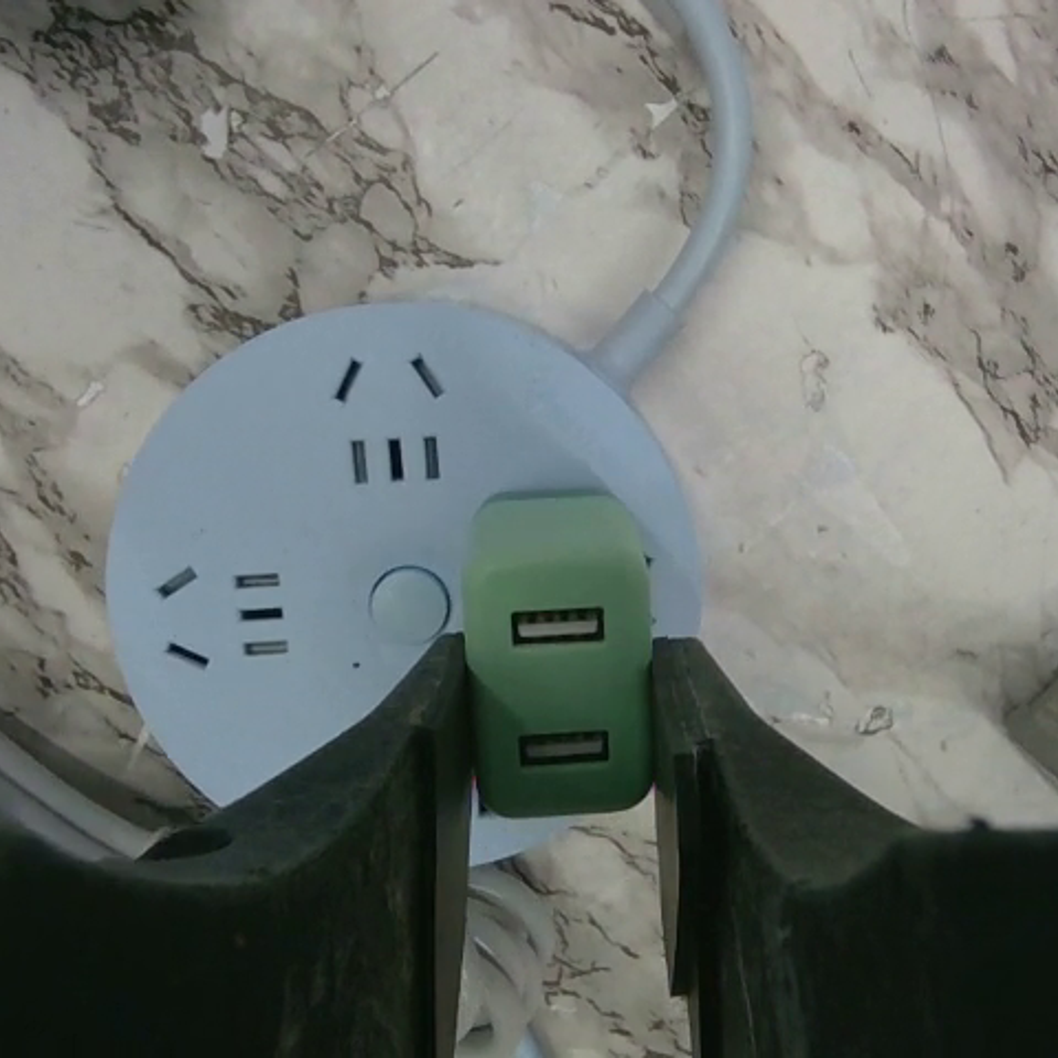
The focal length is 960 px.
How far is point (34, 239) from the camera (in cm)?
18.3
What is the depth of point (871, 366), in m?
0.201
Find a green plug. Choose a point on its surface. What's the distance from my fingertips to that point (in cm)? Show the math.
Where the fingertips would meet: at (571, 653), depth ≈ 14.9 cm
Green plug: at (558, 611), depth ≈ 13.1 cm
Forward = object depth - fingertip depth = 13.1 - 14.9 = -1.8 cm
Right of the fingertips ≈ -0.1 cm
Down from the fingertips ≈ -0.8 cm
Total distance = √(forward² + right² + down²) = √((-1.8)² + (-0.1)² + (-0.8)²) = 2.0 cm
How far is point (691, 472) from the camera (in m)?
0.203
